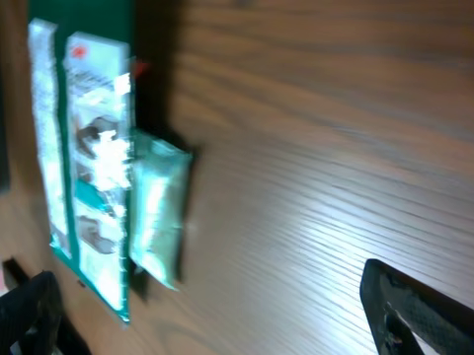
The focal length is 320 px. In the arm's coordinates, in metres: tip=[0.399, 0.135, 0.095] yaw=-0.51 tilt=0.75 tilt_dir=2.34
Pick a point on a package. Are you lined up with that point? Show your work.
Package: pixel (162, 163)
Where the gripper would land if lowered vertically: (334, 208)
Error right in the picture ≈ -0.116 m
Error up in the picture ≈ 0.012 m
Picture right, in the arm's axes = (cos(yaw), sin(yaw)) = (cos(-0.51), sin(-0.51)) = (0.873, -0.488)
Picture up, in the arm's axes = (-sin(yaw), cos(yaw)) = (0.488, 0.873)
Move = error right × picture right + error up × picture up = -0.116 × (0.873, -0.488) + 0.012 × (0.488, 0.873) = (-0.095, 0.067) m
Target = tip + move = (0.399, 0.135) + (-0.095, 0.067) = (0.304, 0.202) m
Distance to move = √((-0.095)² + 0.067²) = 0.116 m
Lined up (within 0.02 m)? 0.116 ≥ 0.02, so no
